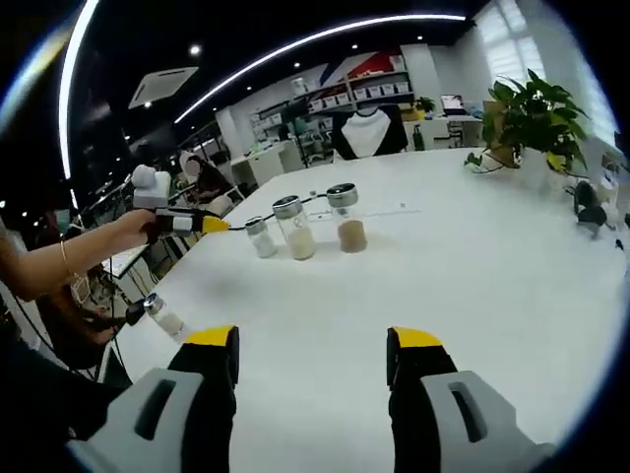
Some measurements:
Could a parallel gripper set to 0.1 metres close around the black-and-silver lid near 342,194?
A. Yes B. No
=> A
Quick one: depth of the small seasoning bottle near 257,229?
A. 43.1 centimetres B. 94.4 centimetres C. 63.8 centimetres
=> A
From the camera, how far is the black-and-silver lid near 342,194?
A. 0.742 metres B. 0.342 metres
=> B
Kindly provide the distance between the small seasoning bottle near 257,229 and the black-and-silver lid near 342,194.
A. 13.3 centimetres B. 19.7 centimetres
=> B
